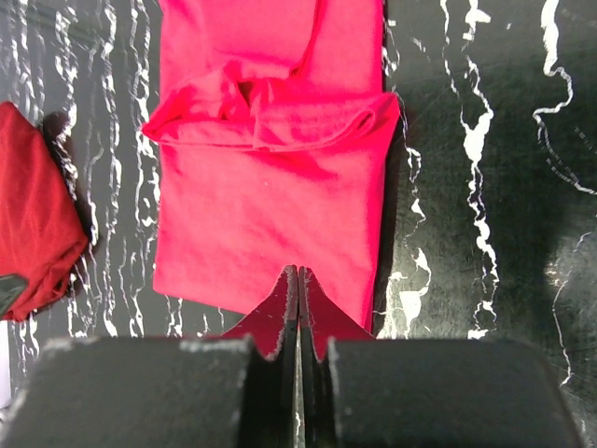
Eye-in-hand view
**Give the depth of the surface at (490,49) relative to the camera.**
About 20.6 cm

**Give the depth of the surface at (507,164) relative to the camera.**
About 20.5 cm

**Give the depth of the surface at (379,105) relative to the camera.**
About 21.1 cm

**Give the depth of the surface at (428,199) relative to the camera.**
About 22.9 cm

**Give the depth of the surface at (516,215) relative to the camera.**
About 20.4 cm

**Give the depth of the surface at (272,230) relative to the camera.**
About 28.1 cm

